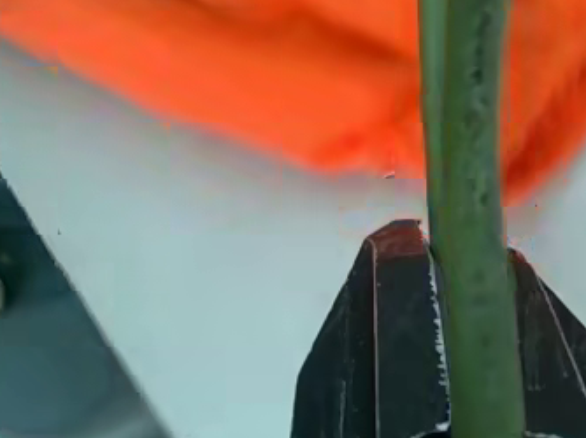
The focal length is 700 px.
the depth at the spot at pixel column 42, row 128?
around 19.0 centimeters
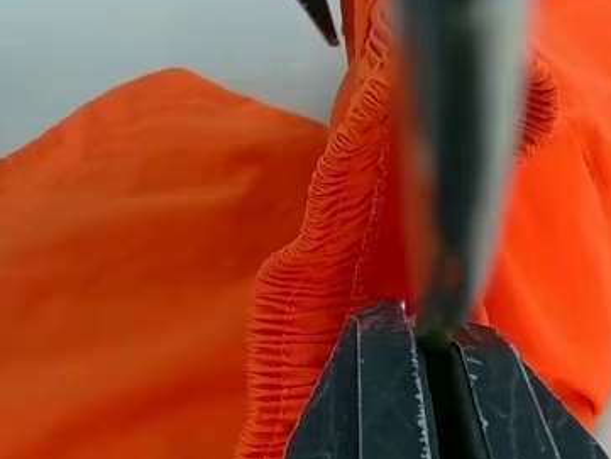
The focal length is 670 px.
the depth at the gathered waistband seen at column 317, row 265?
around 10.4 centimeters
